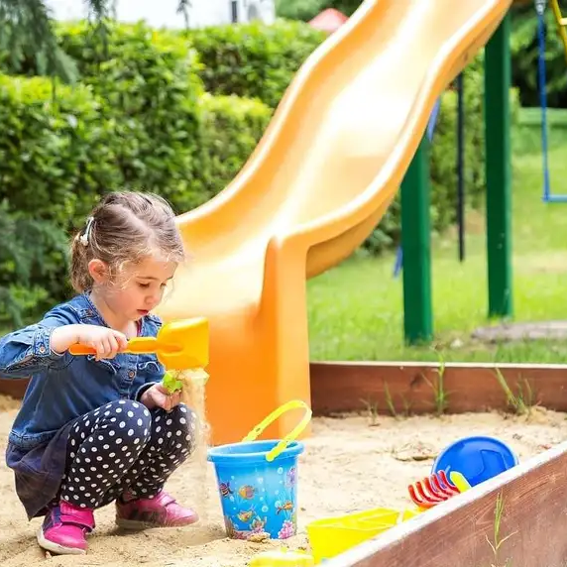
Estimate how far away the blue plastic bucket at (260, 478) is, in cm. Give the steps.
Edge pixels: (287, 401), (287, 539)
True size ~ 28.1 cm
Size in the image = 539 - 401 = 138 px
Focal length ~ 1150 px
Distance = focal length * true size / size in the image = 1150 * 28.1 / 138 = 234.2 cm
